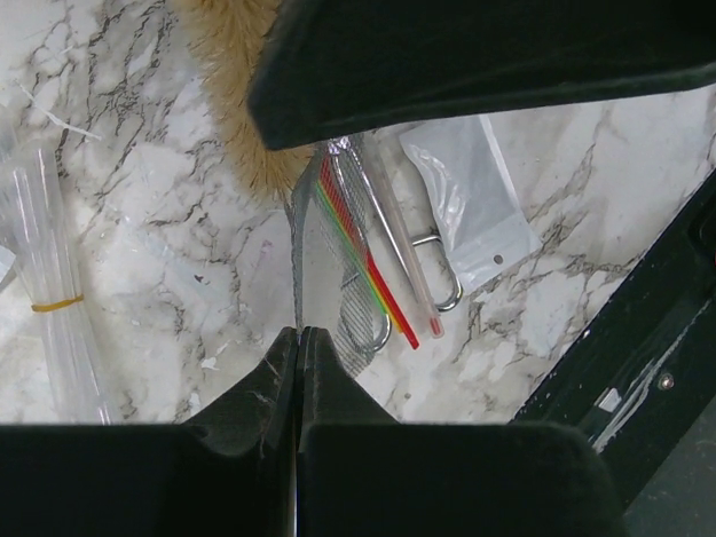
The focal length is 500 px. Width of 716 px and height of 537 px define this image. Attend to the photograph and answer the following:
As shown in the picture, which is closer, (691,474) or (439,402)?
(439,402)

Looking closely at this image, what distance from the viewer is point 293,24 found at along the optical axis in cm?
8.3

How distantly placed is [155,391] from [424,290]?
0.157 metres

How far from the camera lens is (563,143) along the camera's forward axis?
0.308 metres

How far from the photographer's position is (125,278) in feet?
0.798

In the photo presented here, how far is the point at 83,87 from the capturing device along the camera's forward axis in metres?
0.226

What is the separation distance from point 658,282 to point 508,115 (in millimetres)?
161

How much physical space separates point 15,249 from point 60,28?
0.105m

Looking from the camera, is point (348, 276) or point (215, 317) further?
point (348, 276)

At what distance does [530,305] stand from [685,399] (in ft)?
0.496

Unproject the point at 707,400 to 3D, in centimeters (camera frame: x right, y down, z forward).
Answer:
(25.3, 9.6, 37.0)

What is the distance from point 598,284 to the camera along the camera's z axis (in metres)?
0.330

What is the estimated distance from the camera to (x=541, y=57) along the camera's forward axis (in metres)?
0.083

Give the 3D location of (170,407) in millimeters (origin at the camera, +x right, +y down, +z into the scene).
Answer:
(-101, 74, 259)

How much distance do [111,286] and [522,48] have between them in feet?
0.733

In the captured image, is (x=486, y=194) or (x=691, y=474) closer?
(x=486, y=194)

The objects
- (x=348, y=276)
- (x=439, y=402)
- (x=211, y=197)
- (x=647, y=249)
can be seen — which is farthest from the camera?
(x=647, y=249)

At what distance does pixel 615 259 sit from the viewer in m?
0.332

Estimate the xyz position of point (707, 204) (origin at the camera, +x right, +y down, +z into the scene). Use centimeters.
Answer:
(23.4, -4.3, 34.5)

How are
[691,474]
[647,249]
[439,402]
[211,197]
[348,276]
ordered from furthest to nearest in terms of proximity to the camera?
[691,474] → [647,249] → [439,402] → [348,276] → [211,197]

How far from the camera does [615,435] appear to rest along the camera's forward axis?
34.9cm

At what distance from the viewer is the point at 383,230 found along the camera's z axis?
0.911 ft
